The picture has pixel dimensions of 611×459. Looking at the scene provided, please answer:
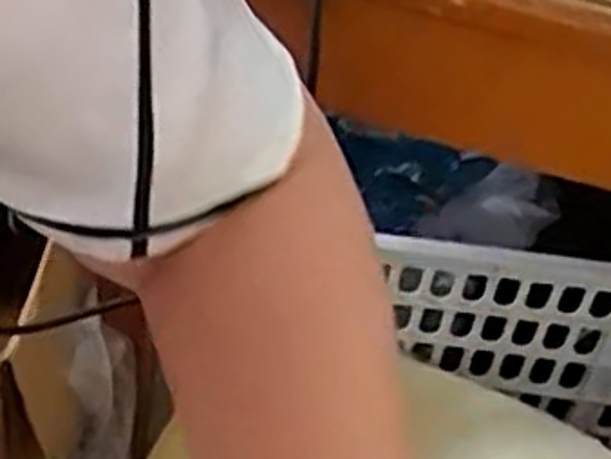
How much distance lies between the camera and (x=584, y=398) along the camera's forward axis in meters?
0.97

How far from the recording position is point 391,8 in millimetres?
574

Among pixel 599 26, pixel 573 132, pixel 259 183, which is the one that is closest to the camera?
pixel 259 183

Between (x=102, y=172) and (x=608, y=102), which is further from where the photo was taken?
(x=608, y=102)

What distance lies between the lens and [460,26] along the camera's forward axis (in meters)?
0.57

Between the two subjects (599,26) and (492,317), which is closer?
(599,26)

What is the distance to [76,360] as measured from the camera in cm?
80.0

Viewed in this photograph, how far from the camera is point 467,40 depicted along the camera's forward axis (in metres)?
0.57

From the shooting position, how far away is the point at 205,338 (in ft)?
1.14

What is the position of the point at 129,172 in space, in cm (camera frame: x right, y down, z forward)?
(-5.0, -1.6, 31.6)

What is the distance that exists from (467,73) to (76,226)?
31.3cm

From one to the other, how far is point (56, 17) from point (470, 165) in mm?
666

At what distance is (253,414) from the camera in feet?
1.10

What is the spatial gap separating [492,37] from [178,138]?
0.29m

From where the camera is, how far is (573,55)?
55.8 centimetres

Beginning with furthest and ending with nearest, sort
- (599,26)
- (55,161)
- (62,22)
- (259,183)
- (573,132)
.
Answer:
1. (573,132)
2. (599,26)
3. (259,183)
4. (55,161)
5. (62,22)

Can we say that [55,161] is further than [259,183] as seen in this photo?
No

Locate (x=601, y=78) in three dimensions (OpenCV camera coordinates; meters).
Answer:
(0.148, -0.076, 0.563)

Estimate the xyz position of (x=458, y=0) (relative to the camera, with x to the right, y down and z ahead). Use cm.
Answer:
(7.6, -11.4, 55.6)

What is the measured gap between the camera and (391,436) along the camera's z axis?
1.092ft

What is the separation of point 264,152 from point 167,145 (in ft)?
0.13

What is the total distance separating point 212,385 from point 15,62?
122 mm
